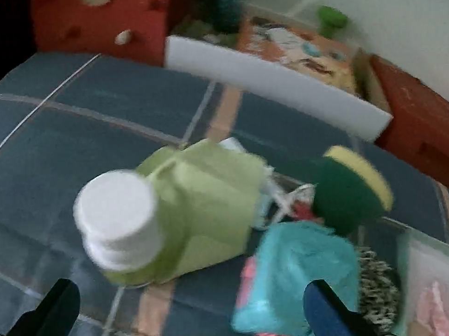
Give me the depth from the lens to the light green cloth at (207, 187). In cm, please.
28.0 cm

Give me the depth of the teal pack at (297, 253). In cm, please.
18.2 cm

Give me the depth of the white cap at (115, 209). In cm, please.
16.9 cm

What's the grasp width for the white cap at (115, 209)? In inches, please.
1.9 in

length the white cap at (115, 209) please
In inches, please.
2.7 in

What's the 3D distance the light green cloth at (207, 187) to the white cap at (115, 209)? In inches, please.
5.1 in

